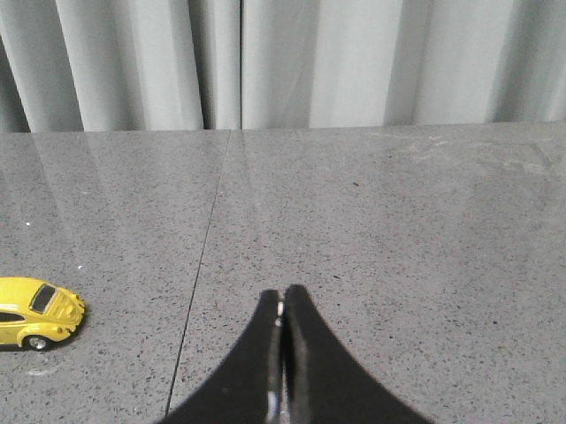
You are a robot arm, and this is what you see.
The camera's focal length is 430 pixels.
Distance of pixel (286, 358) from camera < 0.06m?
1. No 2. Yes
1.

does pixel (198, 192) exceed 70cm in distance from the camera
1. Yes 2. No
2.

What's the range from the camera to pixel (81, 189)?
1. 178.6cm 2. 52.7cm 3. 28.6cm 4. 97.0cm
2.

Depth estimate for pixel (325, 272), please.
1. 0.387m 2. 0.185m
1.

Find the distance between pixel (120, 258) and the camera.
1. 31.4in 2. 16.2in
2.

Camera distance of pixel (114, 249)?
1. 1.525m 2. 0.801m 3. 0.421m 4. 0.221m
3.

